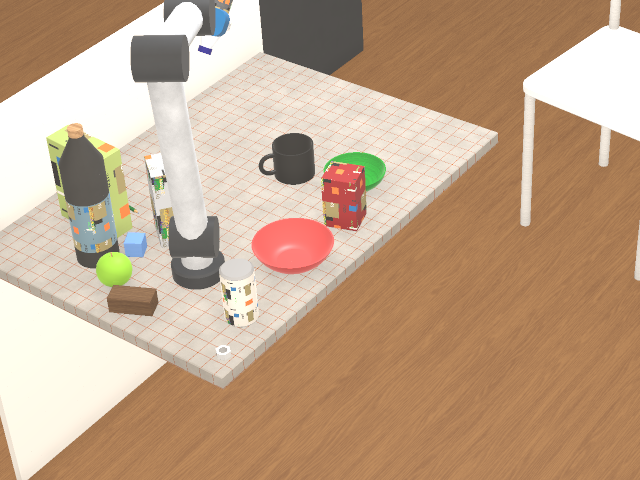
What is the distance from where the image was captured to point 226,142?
329.6cm

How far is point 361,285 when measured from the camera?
3937 millimetres

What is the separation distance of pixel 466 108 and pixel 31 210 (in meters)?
1.87

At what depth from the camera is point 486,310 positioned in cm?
382.6

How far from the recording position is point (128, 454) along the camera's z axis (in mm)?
3478

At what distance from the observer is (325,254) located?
9.553 feet

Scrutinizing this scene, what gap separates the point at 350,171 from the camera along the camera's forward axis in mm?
2965

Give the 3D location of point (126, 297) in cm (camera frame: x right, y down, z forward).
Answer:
(-37.3, 11.1, 281.4)

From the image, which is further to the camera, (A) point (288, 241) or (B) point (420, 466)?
(B) point (420, 466)

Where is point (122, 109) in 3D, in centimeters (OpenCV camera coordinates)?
(-44.1, -29.2, 326.1)

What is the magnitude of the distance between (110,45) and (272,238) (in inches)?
22.95

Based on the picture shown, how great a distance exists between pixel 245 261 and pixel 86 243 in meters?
0.37

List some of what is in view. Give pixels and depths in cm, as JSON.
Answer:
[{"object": "bottle", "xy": [87, 198], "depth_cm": 284.8}, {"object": "bowl", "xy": [292, 245], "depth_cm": 296.9}]

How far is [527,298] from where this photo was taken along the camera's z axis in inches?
151.81

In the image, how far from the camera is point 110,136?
3.26 metres

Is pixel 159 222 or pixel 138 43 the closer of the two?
pixel 138 43

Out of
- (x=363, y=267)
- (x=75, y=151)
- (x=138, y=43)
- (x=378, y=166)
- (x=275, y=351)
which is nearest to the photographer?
(x=138, y=43)

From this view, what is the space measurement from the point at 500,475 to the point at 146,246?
1.00 meters
